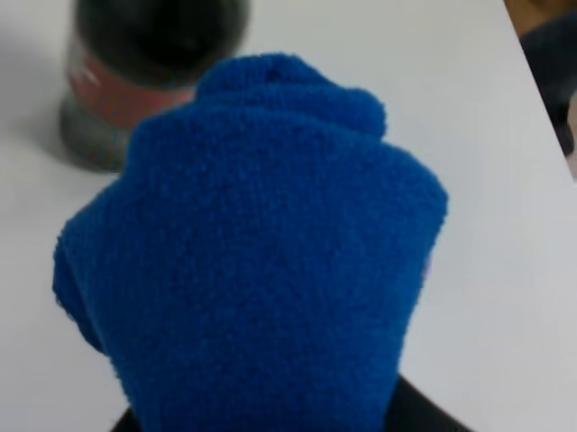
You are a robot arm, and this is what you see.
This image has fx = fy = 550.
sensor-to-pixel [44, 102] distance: 0.32 m
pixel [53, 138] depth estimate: 0.32 m
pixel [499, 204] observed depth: 0.46 m
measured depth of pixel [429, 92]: 0.44 m
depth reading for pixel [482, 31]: 0.48 m
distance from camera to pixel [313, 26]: 0.41 m
